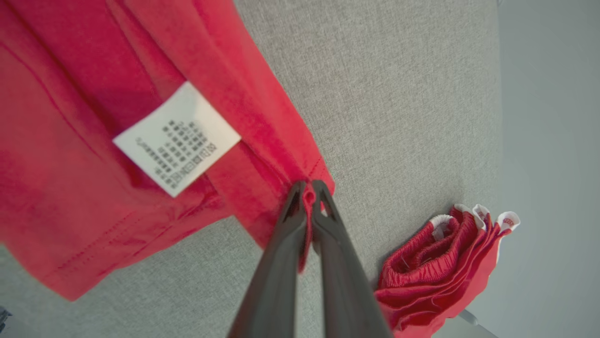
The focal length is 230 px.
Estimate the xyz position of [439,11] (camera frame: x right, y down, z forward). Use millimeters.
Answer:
(110, -121, 177)

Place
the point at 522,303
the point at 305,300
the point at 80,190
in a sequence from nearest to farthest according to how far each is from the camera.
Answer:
the point at 80,190 < the point at 305,300 < the point at 522,303

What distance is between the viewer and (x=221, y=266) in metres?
0.147

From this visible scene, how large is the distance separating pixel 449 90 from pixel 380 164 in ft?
0.323

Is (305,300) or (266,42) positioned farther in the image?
(305,300)

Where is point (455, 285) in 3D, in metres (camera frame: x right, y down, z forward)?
(0.131, 0.099, 0.188)

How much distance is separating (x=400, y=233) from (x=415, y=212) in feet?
0.081

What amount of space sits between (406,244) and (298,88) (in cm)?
17.7

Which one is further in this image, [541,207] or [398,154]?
[541,207]

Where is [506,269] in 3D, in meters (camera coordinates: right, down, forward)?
(0.604, 0.300, 0.648)

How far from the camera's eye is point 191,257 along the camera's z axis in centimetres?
13.7

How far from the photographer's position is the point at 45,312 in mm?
114

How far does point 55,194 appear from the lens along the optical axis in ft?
0.336

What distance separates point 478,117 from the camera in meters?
0.245

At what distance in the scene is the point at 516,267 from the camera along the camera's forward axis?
2.052ft

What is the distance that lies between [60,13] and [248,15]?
76 millimetres

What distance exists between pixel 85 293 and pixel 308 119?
15.7 centimetres

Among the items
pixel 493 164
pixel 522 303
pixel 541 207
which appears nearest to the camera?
pixel 493 164

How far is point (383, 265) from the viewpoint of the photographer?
209mm

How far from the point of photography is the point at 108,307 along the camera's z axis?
12.5cm

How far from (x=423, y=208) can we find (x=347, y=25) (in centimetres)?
17.8

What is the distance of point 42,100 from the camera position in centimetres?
9.3

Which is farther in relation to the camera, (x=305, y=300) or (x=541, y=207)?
(x=541, y=207)
